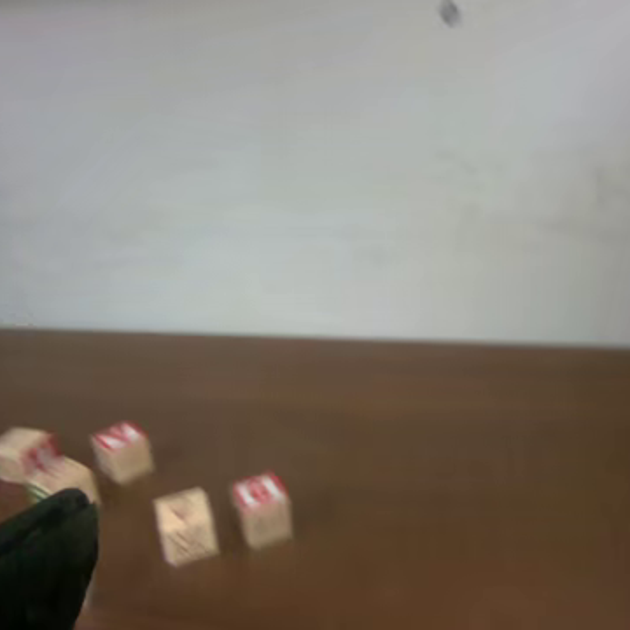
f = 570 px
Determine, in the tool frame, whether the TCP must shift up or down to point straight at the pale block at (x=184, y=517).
Down.
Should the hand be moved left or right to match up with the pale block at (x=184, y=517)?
Left.
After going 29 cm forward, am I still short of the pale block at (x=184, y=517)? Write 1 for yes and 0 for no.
0
